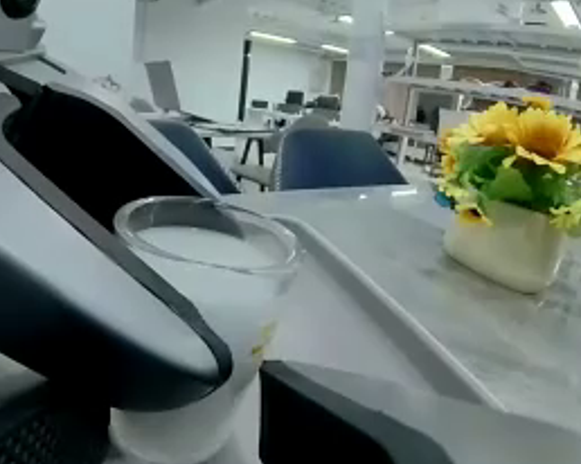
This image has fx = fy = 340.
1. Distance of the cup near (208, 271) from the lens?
roughly 9.6cm
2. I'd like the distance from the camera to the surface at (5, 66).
roughly 8.8cm
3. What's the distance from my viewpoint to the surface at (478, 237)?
roughly 34.4cm
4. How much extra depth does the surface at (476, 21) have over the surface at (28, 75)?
roughly 206.6cm
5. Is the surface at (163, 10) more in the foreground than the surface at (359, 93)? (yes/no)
no
